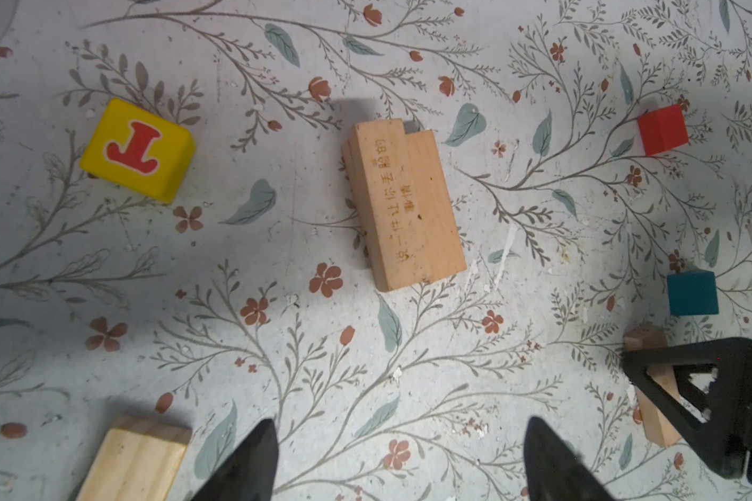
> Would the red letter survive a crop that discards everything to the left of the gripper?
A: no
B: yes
A
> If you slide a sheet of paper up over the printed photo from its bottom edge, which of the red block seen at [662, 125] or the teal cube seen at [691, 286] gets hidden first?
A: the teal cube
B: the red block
A
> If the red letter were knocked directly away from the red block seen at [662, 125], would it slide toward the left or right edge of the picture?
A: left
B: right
A
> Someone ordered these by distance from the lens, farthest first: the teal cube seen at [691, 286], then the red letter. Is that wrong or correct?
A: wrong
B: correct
B
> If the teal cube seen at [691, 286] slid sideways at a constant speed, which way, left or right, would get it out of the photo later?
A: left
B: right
A
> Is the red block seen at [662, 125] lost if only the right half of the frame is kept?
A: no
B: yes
A
